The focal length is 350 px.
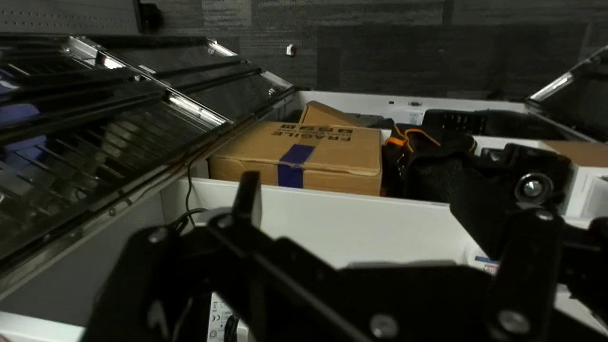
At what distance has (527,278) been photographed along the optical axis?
8.0cm

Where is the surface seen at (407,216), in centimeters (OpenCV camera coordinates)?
(15.2, 6.6, 51.7)

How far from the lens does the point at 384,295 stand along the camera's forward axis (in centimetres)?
7.6

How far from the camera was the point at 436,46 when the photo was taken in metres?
1.301

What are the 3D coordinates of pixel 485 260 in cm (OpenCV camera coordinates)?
(26.1, 12.8, 50.4)

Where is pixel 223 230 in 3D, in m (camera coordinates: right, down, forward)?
(-0.025, 0.018, 0.109)

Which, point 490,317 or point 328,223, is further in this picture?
point 328,223

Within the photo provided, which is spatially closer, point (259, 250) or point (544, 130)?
point (259, 250)

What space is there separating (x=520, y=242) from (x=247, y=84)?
1016 millimetres

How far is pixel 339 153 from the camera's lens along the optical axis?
2.238 feet

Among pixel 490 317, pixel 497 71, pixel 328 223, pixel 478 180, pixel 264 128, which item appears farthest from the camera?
pixel 497 71

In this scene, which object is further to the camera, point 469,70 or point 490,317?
point 469,70

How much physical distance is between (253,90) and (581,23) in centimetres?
114.4

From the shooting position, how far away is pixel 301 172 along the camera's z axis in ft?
2.048

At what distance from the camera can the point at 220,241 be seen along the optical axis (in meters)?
0.105

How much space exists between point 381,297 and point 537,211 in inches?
3.03

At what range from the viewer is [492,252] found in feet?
0.432

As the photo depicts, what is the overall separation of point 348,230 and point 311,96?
86.2 cm

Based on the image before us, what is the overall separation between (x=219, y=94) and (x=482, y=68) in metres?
0.993

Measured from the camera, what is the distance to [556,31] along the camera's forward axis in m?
1.215

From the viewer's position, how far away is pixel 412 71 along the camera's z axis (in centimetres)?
134.7

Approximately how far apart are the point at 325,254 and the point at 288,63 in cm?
104.0

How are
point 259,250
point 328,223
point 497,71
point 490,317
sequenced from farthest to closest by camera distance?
point 497,71 > point 328,223 > point 259,250 > point 490,317
